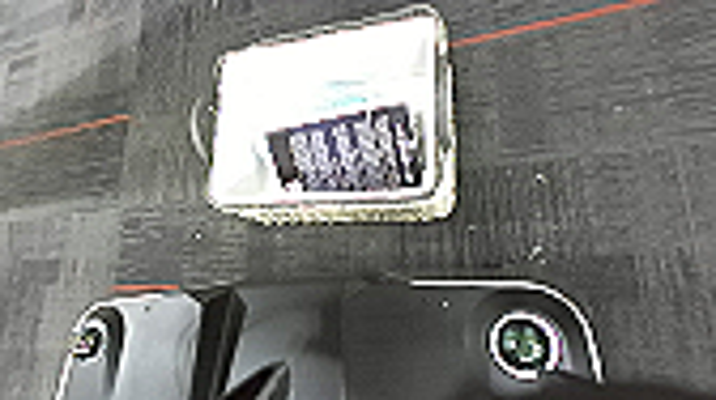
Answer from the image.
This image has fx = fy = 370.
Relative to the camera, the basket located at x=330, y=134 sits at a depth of 596 mm.
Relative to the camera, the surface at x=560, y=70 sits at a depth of 619 mm.
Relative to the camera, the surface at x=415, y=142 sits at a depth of 570 mm.
